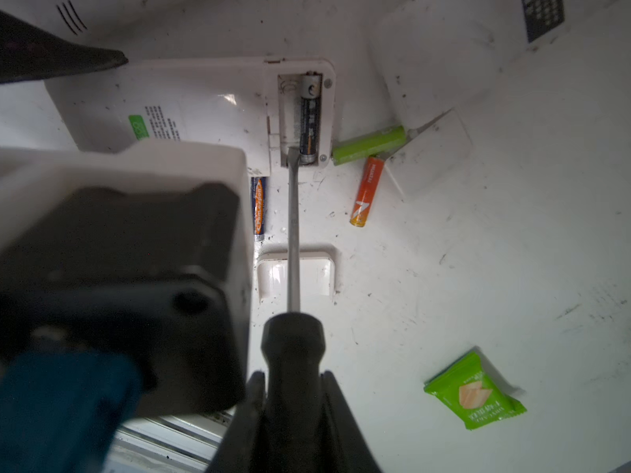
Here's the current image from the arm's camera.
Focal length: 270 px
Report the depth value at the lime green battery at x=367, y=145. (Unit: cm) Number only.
15.6

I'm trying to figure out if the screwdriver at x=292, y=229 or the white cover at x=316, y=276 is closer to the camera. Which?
screwdriver

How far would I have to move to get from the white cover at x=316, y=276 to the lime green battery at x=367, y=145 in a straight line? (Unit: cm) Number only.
9.2

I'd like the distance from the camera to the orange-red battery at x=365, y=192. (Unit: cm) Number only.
16.6

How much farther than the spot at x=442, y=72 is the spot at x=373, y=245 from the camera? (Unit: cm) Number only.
5.5

